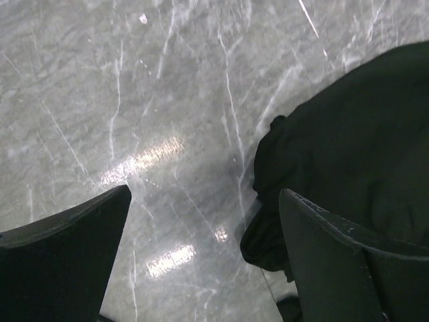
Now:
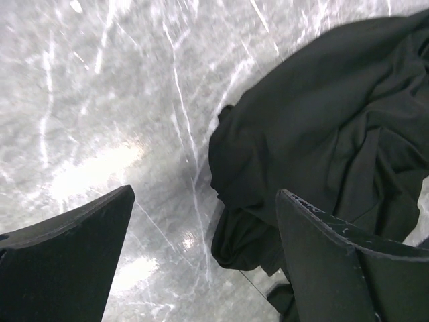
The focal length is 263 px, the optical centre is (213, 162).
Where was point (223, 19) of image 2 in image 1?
[274, 27]
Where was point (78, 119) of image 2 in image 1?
[140, 119]
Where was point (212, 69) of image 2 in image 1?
[262, 74]
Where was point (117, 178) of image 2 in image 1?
[171, 172]
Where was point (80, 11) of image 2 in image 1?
[145, 22]
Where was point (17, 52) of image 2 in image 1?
[94, 60]
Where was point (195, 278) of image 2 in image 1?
[236, 267]
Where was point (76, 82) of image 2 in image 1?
[140, 86]
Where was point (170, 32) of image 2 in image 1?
[224, 40]
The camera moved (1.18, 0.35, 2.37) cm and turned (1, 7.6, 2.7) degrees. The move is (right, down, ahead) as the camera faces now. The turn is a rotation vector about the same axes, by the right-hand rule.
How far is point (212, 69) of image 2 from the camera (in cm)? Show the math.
In image 1: (262, 74)
Lens distortion: small
Corrected for the turn = (262, 74) rotated by (-1, -7.6, -2.7) degrees = (222, 79)
Parallax in x = 222 - 212 = 10 px
Pixels from centre = 222 - 213 = 9 px
Depth = (focal length · move right - pixels from centre · move ahead) / parallax = (263 · 1.18 - 9 · 2.37) / 10 = (310.34 - 21.33) / 10 = 289.01 / 10 = 28.9 cm
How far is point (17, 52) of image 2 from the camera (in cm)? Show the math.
In image 1: (94, 60)
Lens distortion: small
Corrected for the turn = (94, 60) rotated by (-1, -7.6, -2.7) degrees = (45, 65)
Parallax in x = 45 - 17 = 28 px
Pixels from centre = 45 - 213 = -168 px
Depth = (focal length · move right - pixels from centre · move ahead) / parallax = (263 · 1.18 - (-168) · 2.37) / 28 = (310.34 - (-398.16)) / 28 = 708.5 / 28 = 25.3 cm
